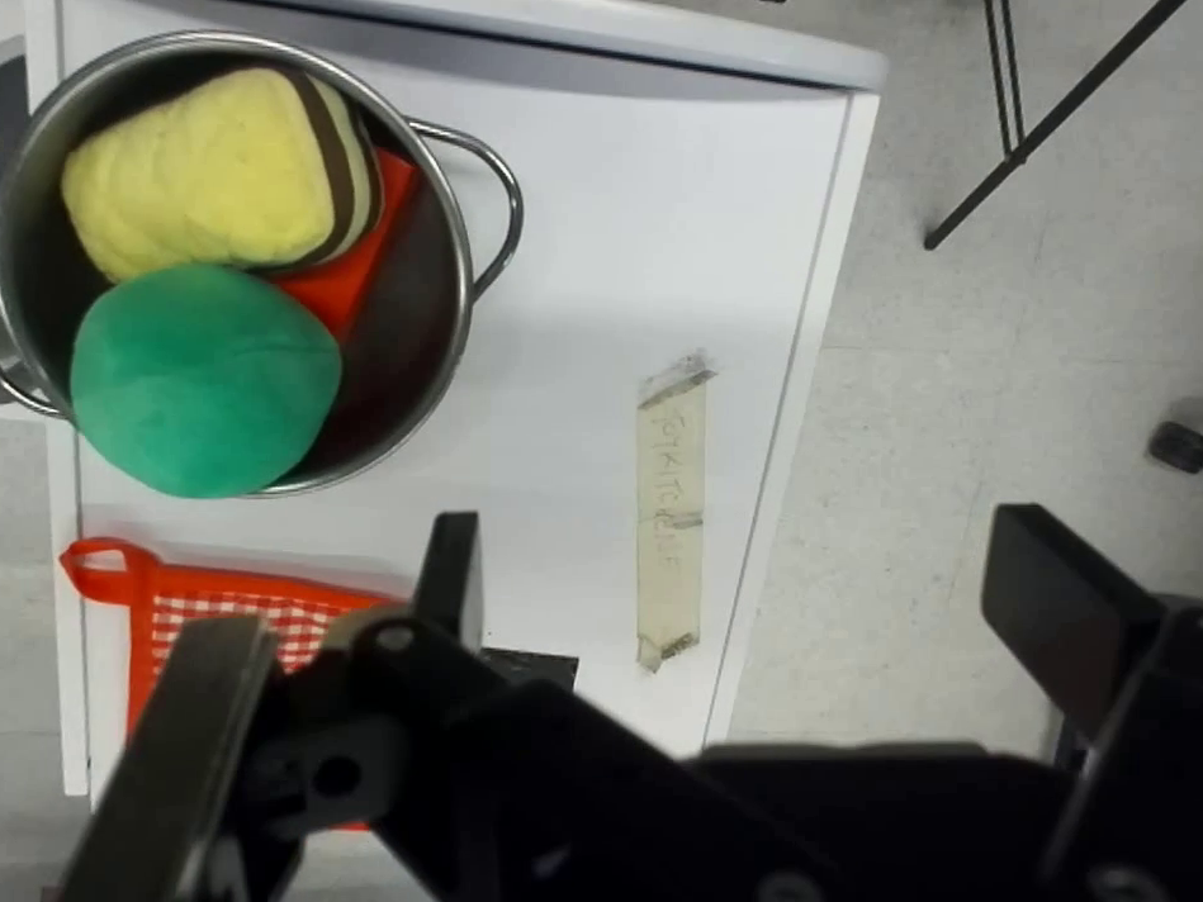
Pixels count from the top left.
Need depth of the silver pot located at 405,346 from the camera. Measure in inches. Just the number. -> 11.1
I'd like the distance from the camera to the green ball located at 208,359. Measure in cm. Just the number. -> 22.1
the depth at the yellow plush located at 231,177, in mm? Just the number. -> 225
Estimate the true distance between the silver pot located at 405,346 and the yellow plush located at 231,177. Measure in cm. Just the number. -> 7.5
